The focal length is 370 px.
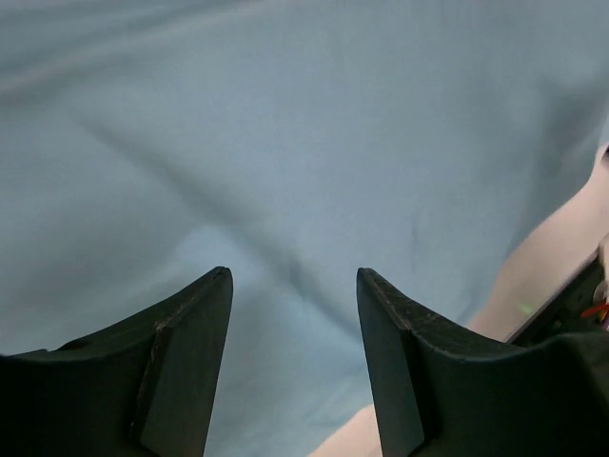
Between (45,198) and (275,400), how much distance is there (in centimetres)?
17.0

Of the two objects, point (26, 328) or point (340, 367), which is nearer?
point (26, 328)

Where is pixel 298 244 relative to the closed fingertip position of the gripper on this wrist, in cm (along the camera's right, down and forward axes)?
(0.1, -1.1, 5.6)

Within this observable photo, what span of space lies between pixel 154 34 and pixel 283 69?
0.200 ft

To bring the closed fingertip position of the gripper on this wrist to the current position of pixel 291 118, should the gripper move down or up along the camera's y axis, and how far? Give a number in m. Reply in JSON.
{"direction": "up", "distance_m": 0.075}

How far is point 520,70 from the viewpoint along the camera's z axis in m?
0.276

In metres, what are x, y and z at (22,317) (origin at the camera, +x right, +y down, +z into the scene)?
(-0.117, 0.034, 0.151)

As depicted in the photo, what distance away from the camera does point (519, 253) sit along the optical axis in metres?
0.336

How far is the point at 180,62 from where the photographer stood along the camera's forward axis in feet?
0.531

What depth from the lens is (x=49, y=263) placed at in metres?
0.150

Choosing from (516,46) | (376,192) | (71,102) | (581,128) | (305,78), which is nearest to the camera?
(71,102)

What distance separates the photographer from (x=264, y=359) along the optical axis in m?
0.220

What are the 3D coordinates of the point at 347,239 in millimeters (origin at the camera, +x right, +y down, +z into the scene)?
(24, 3, 225)

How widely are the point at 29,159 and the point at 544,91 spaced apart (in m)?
0.344

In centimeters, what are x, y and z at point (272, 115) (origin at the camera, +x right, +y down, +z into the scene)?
(-1.7, -5.9, 18.6)

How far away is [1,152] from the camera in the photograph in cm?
13.8

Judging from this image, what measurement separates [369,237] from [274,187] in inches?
2.98

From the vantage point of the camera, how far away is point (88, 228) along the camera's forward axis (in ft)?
0.501

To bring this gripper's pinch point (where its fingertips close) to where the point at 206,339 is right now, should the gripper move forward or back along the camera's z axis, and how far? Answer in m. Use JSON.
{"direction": "back", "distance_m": 0.034}

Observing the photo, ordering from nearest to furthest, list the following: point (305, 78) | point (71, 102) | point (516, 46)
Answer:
1. point (71, 102)
2. point (305, 78)
3. point (516, 46)

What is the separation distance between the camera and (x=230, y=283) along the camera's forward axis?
0.155 meters

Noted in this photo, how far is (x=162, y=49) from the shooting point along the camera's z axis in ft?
0.518

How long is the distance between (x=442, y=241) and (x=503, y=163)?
0.083 m

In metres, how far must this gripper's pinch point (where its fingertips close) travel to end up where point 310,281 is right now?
0.073

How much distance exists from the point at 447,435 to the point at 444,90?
0.234 meters

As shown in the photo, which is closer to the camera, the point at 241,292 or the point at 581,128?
the point at 241,292

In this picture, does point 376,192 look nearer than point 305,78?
No
